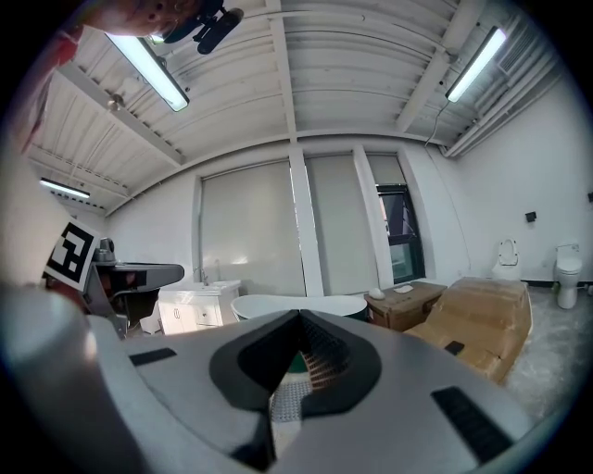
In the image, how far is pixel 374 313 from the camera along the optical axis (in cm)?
105.3

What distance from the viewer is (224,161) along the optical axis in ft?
6.130

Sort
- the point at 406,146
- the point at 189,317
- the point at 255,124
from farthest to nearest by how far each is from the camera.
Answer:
1. the point at 406,146
2. the point at 255,124
3. the point at 189,317

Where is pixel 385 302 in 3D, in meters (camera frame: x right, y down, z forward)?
(0.747, 0.530, 1.036)

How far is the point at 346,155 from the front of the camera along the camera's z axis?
6.461 feet

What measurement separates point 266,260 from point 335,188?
1.407m

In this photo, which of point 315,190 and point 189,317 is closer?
point 189,317

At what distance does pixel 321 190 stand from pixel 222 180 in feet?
5.241

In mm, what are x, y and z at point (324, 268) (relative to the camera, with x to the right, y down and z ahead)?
(337, 370, 1793)

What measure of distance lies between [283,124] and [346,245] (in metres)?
1.922

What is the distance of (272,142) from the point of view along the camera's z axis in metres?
1.847

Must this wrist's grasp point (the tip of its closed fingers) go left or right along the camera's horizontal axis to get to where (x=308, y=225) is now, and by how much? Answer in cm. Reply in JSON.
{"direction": "right", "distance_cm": 12.3}

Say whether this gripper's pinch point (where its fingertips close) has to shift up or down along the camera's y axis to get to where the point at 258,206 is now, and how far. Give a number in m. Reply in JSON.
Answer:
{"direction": "up", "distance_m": 0.534}

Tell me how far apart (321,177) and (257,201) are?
99.7cm

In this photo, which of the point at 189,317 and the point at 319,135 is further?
the point at 319,135

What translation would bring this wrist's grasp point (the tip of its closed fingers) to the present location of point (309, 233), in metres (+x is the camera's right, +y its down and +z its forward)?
(0.133, -0.138, 1.632)

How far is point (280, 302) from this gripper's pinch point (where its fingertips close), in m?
1.584

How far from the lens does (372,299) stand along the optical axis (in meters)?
1.190

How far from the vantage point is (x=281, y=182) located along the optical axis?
6.391 feet

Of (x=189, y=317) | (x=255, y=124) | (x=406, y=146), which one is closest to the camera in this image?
(x=189, y=317)

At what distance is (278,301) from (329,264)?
79.0 centimetres

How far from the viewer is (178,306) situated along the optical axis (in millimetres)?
1181

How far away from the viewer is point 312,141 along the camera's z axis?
180.9 centimetres

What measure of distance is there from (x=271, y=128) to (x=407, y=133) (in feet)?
6.914

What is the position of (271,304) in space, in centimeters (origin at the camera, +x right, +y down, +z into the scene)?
(-30.8, 72.8, 151.1)

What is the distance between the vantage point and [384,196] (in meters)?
1.964

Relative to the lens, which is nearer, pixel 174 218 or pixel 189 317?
pixel 189 317
